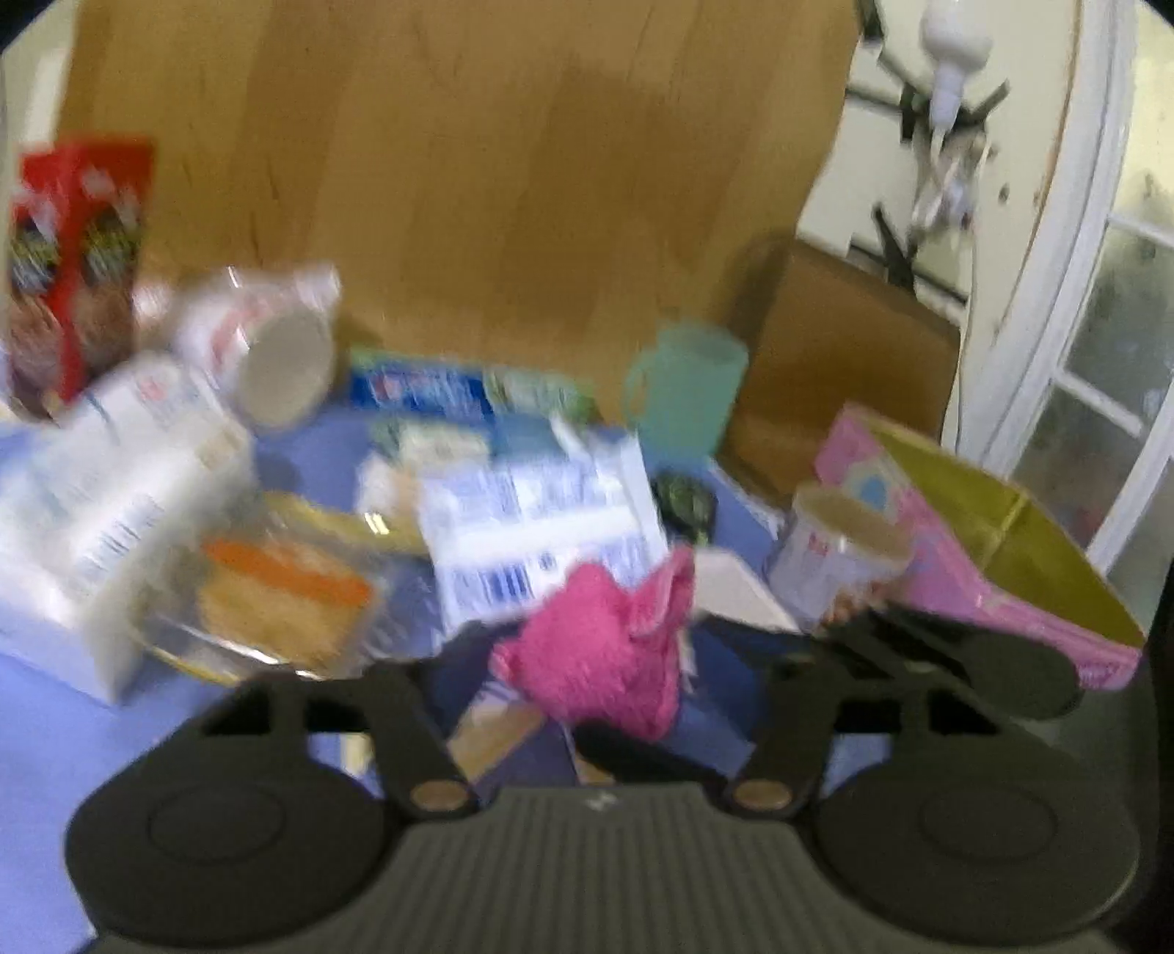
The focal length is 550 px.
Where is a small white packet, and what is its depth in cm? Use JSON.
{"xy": [507, 531], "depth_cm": 22.1}
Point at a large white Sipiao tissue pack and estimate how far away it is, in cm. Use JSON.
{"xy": [148, 461], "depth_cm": 15.8}
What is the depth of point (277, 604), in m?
0.166
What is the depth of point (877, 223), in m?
0.492
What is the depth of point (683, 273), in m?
0.484
